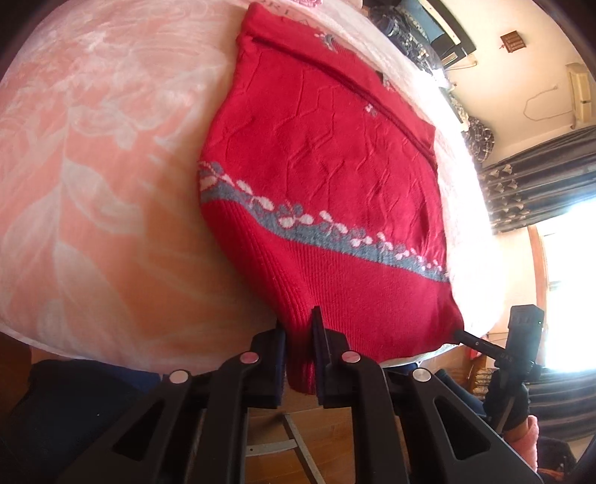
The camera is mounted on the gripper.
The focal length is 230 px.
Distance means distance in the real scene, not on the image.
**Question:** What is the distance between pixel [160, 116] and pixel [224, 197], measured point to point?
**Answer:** Best guess: 9.5 centimetres.

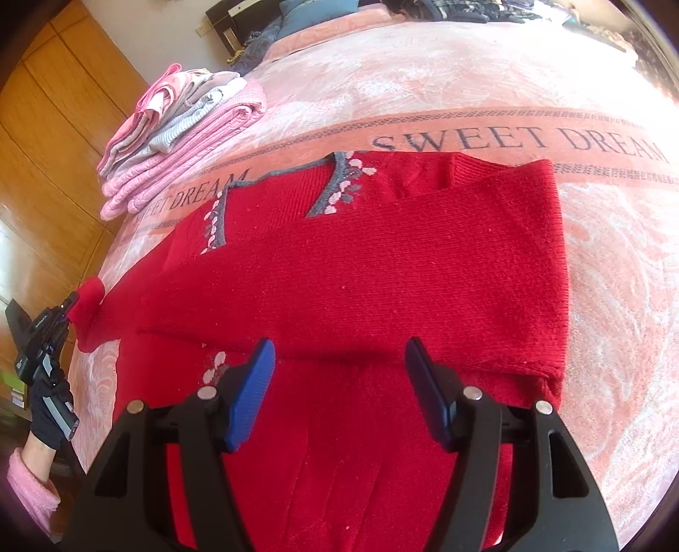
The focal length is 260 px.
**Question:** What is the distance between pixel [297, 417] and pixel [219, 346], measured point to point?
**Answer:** Best guess: 8.9 centimetres.

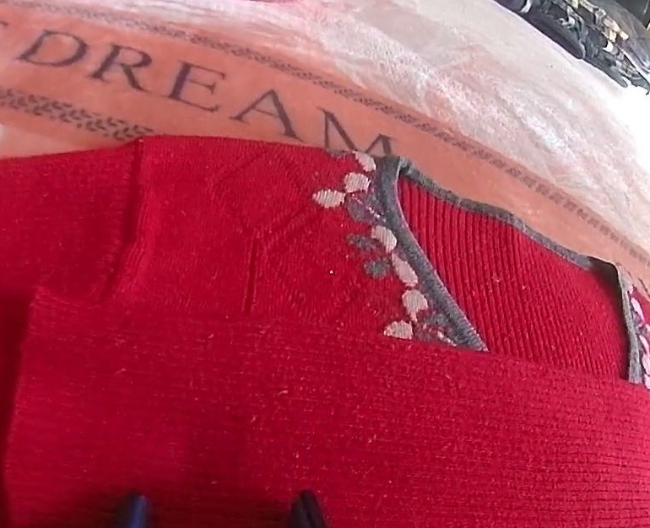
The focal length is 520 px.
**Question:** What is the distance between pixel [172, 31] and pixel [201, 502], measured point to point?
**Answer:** Best guess: 27.0 centimetres.

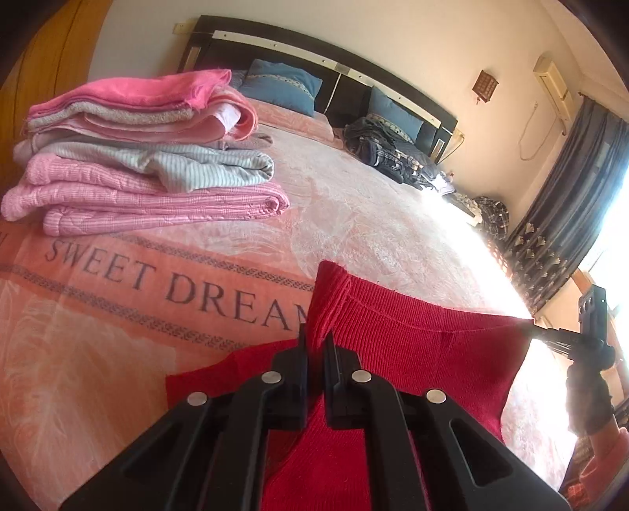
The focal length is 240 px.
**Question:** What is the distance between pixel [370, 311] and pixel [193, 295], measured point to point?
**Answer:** Best guess: 19.5 centimetres.

